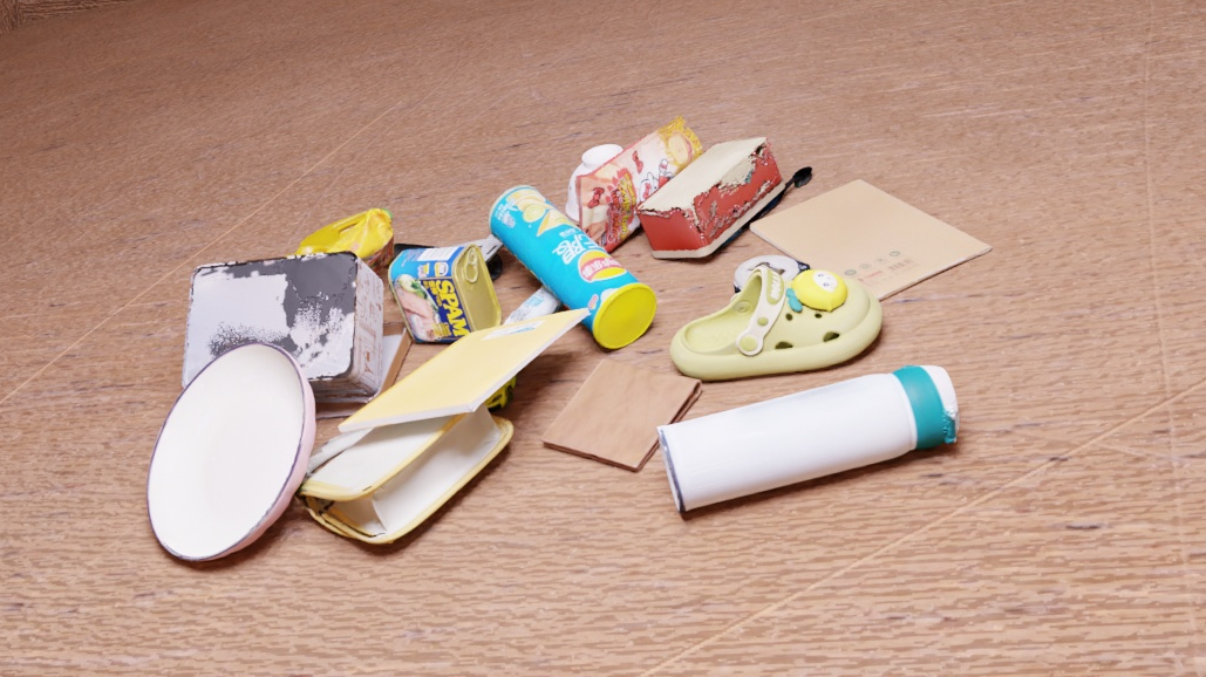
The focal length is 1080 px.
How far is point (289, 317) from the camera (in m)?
1.00
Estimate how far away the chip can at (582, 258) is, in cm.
108.1
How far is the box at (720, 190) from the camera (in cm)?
117.4
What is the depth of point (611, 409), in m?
0.92
